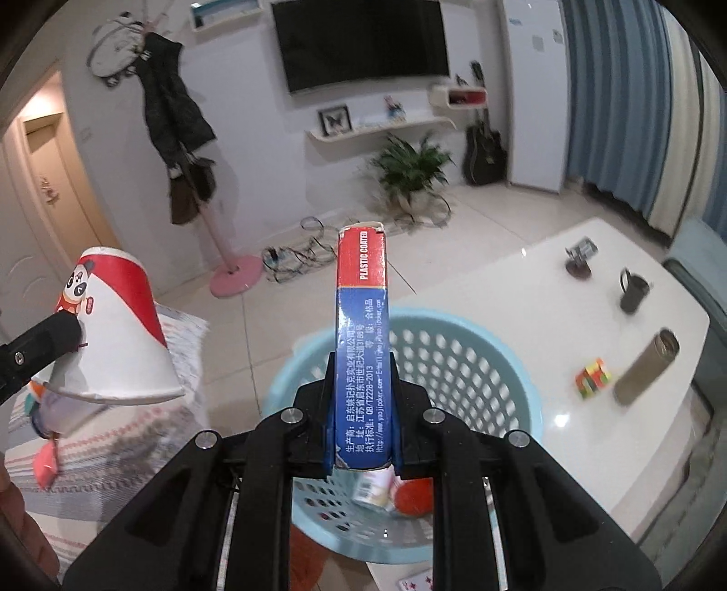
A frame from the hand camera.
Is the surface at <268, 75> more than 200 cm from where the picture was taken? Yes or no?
no

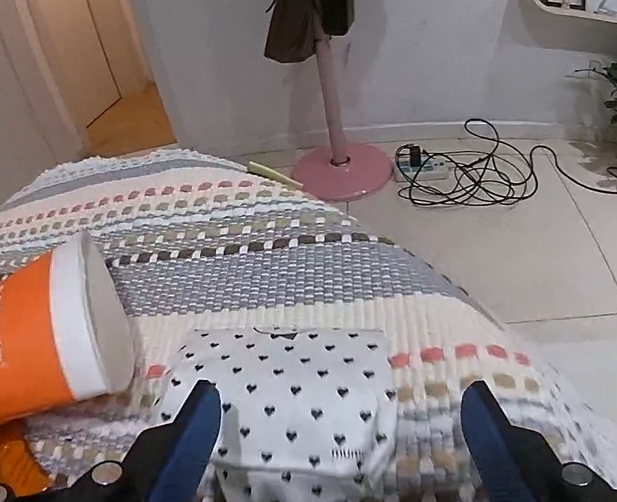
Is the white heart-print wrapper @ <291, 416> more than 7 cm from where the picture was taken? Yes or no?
yes

